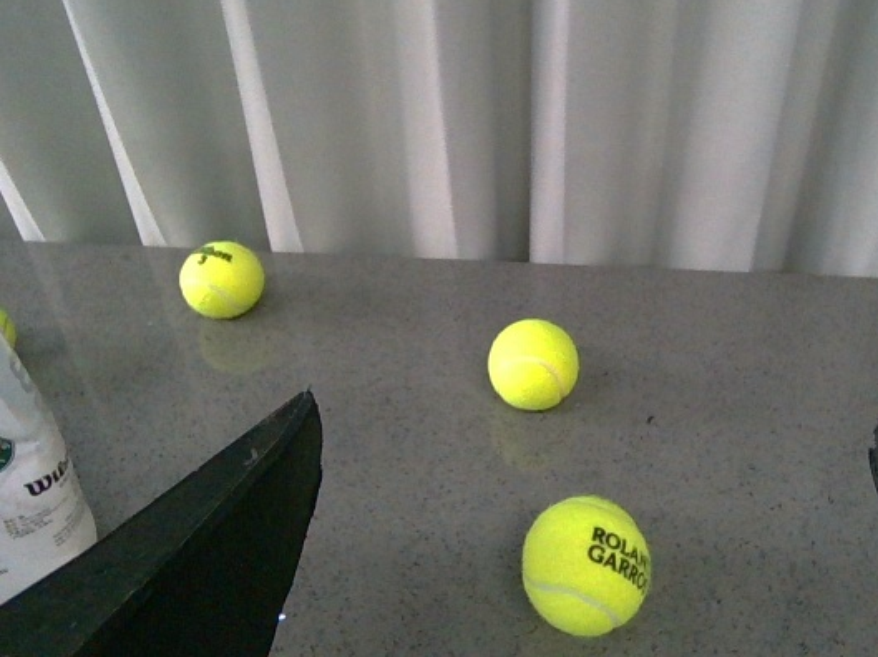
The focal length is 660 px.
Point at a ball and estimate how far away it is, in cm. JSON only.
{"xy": [588, 566], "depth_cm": 31.9}
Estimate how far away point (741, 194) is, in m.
0.649
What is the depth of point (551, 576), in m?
0.323
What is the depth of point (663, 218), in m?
0.707
